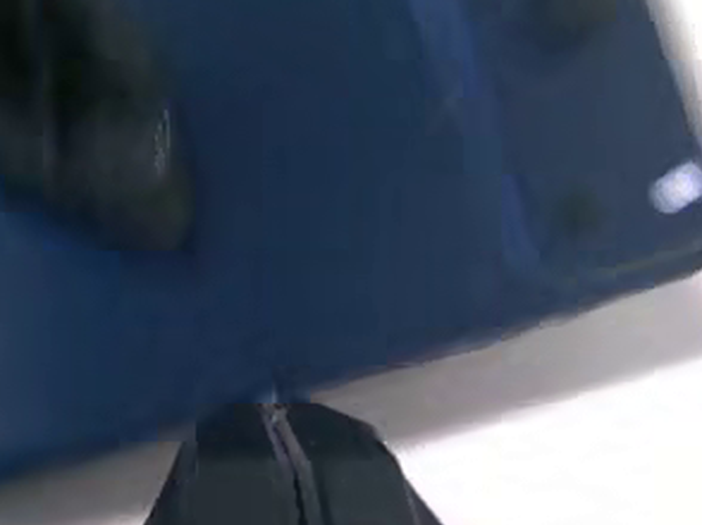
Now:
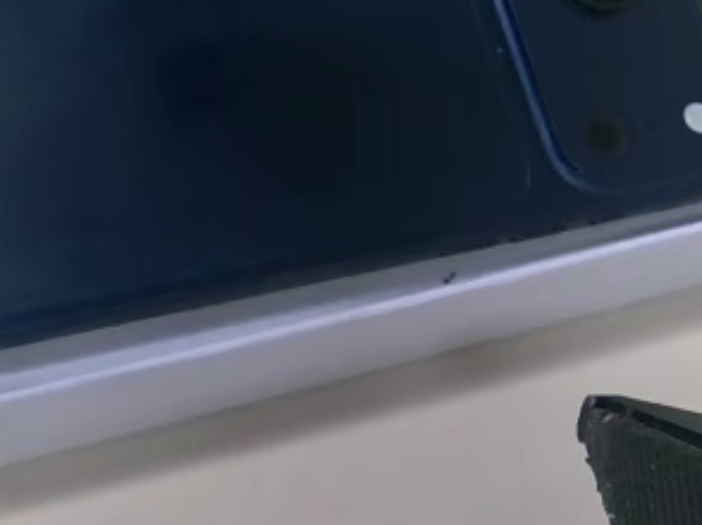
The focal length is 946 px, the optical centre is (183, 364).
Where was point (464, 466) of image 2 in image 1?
out of view
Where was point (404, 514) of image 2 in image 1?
out of view
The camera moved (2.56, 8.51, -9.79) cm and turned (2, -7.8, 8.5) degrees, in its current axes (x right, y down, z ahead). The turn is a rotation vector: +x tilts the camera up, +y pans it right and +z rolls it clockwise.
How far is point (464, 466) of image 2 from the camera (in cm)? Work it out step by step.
Same point in image 1: out of view, so can't triangulate
Depth by eye ≈ 15.2 cm
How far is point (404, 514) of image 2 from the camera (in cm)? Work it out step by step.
Same point in image 1: out of view, so can't triangulate
Depth by eye ≈ 14.8 cm
